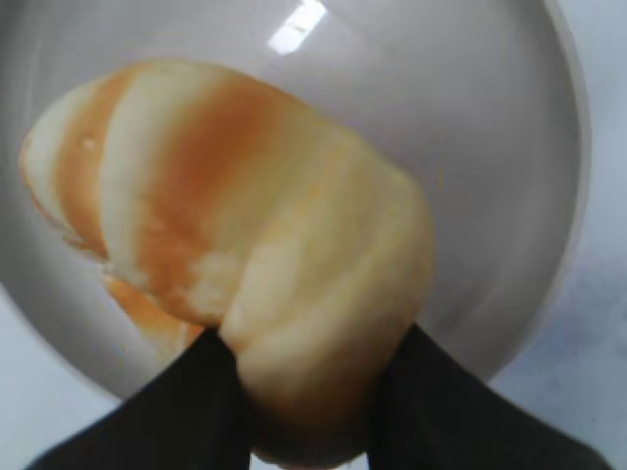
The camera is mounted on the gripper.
Query: How much farther than the plate at (509, 117) is point (30, 360) from the camera? Answer in a sentence.
Result: With the plate at (509, 117) set to zero depth, point (30, 360) sits at 8.6 centimetres.
Query: The croissant at (235, 235) from the plate at (509, 117), distance? Reply in plain English.
Result: Straight-line distance, the croissant at (235, 235) to the plate at (509, 117): 11.1 centimetres.
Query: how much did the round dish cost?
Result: can't tell from a photo
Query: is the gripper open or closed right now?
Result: it's closed around something, with its fingers on either side of it.
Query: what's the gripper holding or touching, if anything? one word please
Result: croissant
